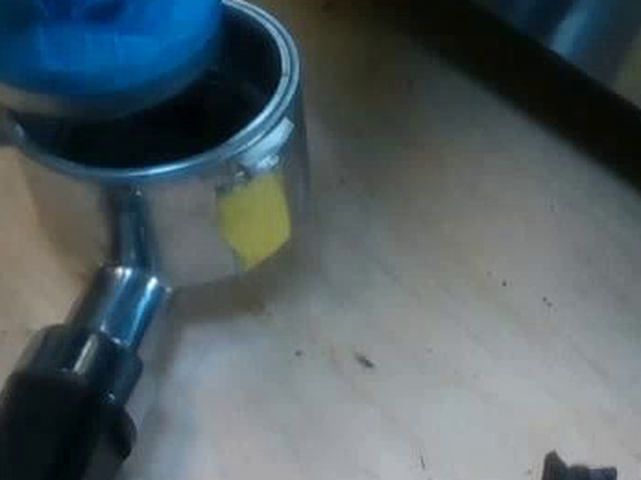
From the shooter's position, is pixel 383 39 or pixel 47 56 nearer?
pixel 47 56

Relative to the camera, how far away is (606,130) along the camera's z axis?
0.877 feet

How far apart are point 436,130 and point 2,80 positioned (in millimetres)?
106

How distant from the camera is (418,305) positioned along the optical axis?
0.771 ft

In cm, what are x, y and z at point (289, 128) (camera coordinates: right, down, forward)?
(-0.6, -2.0, 20.9)

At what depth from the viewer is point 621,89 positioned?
238 millimetres

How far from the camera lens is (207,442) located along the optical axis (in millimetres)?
213

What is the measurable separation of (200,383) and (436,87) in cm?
9.8

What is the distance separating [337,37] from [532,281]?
0.085 m

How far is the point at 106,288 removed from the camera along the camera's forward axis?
0.210 meters

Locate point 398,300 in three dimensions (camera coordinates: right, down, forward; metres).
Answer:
(0.016, 0.013, 0.236)

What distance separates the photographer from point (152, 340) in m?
0.217

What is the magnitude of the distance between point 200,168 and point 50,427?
0.051 meters

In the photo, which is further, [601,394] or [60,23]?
[601,394]

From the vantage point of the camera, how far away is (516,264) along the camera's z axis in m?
0.242

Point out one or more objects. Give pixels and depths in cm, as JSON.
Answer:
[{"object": "dark handle", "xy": [69, 408], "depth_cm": 19.1}, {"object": "metal holder", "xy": [207, 215], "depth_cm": 20.3}, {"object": "espresso machine", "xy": [632, 2], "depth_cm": 22.8}]

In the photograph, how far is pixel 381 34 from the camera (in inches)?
11.28

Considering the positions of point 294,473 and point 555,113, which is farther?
point 555,113
